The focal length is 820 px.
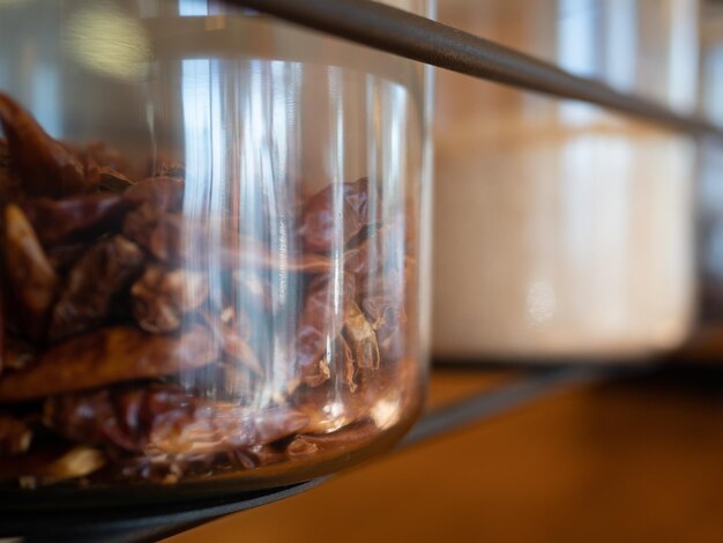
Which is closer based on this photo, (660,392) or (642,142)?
(642,142)

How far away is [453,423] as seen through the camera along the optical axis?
29cm

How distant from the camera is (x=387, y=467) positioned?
451mm

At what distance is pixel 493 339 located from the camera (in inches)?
14.1

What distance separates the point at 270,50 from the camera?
201 mm

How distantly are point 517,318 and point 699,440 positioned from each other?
0.78ft

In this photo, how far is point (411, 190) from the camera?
0.66 ft

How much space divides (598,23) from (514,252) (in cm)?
11

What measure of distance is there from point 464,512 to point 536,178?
18cm

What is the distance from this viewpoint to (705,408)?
57cm

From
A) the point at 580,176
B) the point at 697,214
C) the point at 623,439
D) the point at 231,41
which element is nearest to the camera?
the point at 231,41

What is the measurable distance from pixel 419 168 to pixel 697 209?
0.27 m

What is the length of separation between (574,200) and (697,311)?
11 cm

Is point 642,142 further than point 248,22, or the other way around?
point 642,142

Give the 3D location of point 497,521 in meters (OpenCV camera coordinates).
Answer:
(0.07, 0.13, 0.41)

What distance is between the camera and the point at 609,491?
0.45 metres

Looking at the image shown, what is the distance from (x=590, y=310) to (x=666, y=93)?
0.12m

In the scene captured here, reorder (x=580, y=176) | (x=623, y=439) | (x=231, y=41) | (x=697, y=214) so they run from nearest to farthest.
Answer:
(x=231, y=41)
(x=580, y=176)
(x=697, y=214)
(x=623, y=439)

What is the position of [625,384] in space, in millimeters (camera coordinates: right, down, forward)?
(195, 83, 601)

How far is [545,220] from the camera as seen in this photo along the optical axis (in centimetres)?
36

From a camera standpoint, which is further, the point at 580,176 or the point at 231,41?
the point at 580,176

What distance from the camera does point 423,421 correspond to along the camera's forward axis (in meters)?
0.28

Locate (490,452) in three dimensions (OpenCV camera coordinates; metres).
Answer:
(0.08, 0.11, 0.50)
